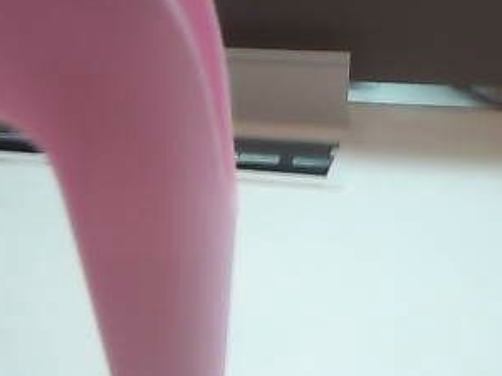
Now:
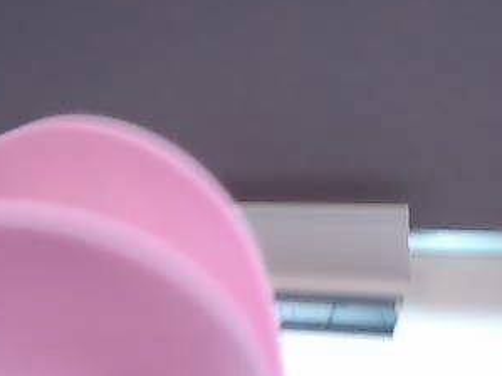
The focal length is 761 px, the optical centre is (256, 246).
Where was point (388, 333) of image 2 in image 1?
[323, 174]
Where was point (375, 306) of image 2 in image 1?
[317, 152]
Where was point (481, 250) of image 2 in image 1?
[421, 105]
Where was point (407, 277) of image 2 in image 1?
[345, 126]
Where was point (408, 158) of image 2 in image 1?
[355, 6]
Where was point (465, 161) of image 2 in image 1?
[411, 11]
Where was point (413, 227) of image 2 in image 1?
[357, 78]
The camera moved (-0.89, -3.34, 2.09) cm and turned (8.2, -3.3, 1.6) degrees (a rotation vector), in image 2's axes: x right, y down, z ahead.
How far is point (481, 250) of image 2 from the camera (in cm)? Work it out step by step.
In image 1: (421, 105)
Lens distortion: small
Corrected for the turn = (421, 105) rotated by (-8.2, 3.3, -1.6) degrees = (462, 209)
Disparity in y = 209 − 250 = -41 px
Pixels from centre = 209 − 246 = -37 px
Depth = (focal length × move down − pixels from centre × move ahead) ÷ disparity = (761 × (-3.34) − (-37) × 2.09) ÷ (-41) = (-2541.74 − (-77.33)) ÷ (-41) = -2464.41 ÷ (-41) = 60.1 cm
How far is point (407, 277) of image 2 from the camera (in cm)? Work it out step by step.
In image 1: (345, 126)
Lens distortion: small
Corrected for the turn = (345, 126) rotated by (-8.2, 3.3, -1.6) degrees = (387, 232)
Disparity in y = 232 − 277 = -45 px
Pixels from centre = 232 − 246 = -14 px
Depth = (focal length × move down − pixels from centre × move ahead) ÷ disparity = (761 × (-3.34) − (-14) × 2.09) ÷ (-45) = (-2541.74 − (-29.26)) ÷ (-45) = -2512.48 ÷ (-45) = 55.8 cm
